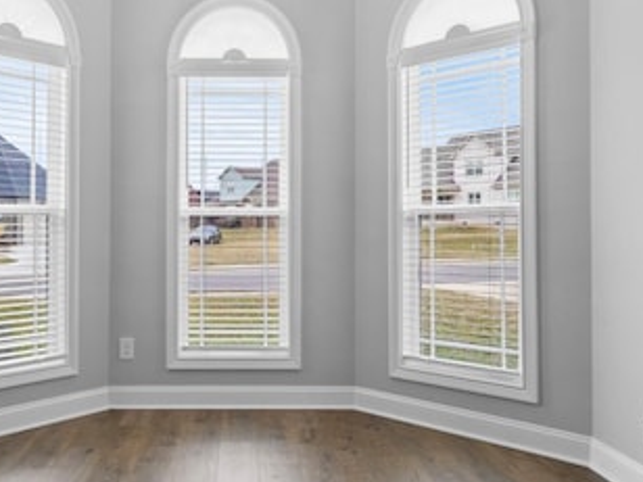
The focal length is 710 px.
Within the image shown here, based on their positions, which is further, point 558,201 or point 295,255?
point 295,255

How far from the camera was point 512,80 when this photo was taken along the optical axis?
383 cm

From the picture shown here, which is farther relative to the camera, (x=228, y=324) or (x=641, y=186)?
(x=228, y=324)

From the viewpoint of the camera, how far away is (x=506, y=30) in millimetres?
3812

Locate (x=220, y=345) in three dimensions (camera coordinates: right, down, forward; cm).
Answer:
(-64, 64, 436)

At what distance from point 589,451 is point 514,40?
207 centimetres

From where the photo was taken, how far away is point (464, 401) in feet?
13.2

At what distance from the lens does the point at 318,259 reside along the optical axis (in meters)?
4.40

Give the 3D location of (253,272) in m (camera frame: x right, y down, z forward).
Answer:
(-0.43, 0.19, 4.41)

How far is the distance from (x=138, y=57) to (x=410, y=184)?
1.81 m

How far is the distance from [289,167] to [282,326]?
98 centimetres

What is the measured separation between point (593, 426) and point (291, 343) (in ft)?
5.61

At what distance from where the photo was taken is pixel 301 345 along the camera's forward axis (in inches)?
173

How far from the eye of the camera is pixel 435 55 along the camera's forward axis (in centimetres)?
408

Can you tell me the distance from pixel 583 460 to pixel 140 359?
2466mm

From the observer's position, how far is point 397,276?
14.0 ft

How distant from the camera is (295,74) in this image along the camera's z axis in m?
4.34

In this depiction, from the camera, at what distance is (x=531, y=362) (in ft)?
12.3

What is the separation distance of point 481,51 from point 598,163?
890 millimetres

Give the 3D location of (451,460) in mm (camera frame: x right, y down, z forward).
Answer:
(616, 1062, 3571)

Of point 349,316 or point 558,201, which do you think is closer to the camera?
point 558,201
